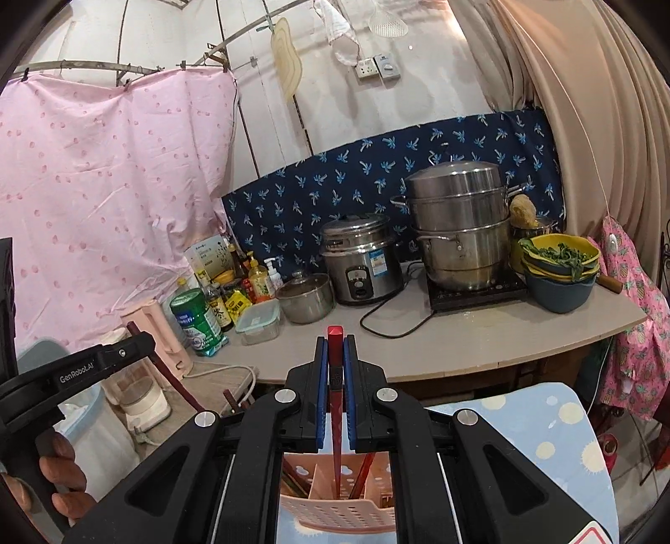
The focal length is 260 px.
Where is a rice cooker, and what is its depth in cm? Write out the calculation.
Position in the image: (359, 244)
Edge pixels: (326, 265), (396, 252)
Span in pixels = √((396 - 326)² + (265 - 252)²) = 71 px
Physical span ≈ 22.0 cm
Depth = focal length · physical span / span in pixels = 260 · 22.0 / 71 = 80.6 cm
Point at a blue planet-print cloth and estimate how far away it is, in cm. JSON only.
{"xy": [277, 216], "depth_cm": 108.1}
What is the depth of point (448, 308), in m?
0.645
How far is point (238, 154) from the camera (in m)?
1.096
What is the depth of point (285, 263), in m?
1.195
